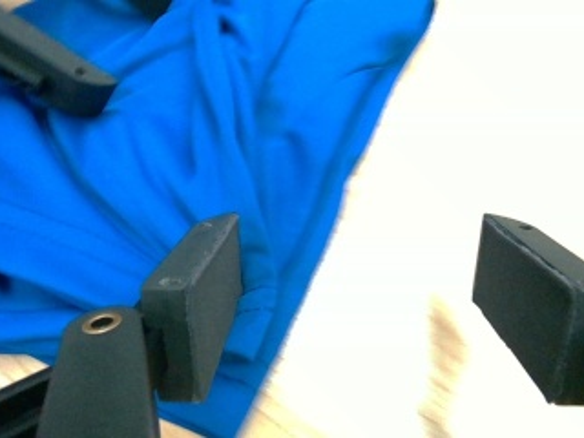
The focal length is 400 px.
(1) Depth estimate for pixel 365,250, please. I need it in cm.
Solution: 12.8 cm
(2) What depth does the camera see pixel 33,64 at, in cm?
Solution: 13.5 cm
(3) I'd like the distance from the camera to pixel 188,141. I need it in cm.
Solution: 14.2 cm
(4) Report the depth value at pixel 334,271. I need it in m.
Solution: 0.125 m
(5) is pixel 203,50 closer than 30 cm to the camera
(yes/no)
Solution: yes
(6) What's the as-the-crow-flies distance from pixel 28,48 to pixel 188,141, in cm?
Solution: 5.5 cm
